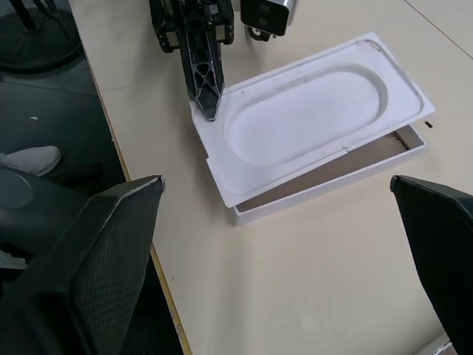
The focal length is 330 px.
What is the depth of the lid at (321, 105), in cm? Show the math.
Real span ≈ 17.1 cm
Endpoints: (209, 155), (402, 70)
Span in the image = √((402 - 209)² + (155 - 70)²) = 211 px
Depth = focal length × real span / span in the image = 330 × 17.1 / 211 = 26.7 cm
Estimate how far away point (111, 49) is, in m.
0.344
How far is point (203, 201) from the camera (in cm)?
25.4
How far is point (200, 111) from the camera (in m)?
0.253
